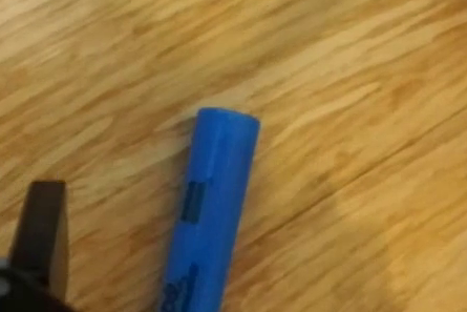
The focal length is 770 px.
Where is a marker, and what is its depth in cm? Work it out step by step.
Position in the image: (208, 232)
Opposite edges: (172, 231), (234, 244)
Size in pixels = sqrt((234 - 172)^2 + (244 - 231)^2) = 63 px
Physical size ≈ 1.7 cm
Distance from the camera = focal length * physical size / size in pixels = 770 * 1.7 / 63 = 20.8 cm
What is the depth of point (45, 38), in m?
0.223
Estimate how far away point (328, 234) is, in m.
0.229
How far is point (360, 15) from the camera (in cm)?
23.9
